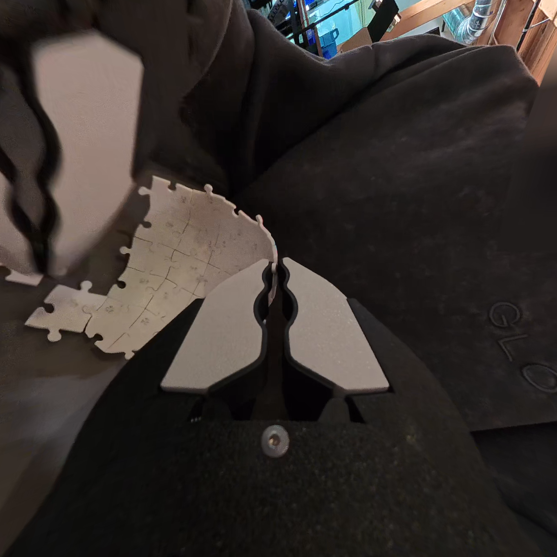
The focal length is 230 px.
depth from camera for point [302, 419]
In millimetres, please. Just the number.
213

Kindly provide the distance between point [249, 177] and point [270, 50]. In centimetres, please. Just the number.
13.3

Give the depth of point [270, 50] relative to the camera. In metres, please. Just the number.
0.249

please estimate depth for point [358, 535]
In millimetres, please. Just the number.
38

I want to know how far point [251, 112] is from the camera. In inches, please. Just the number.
11.0

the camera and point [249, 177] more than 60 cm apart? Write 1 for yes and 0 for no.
0

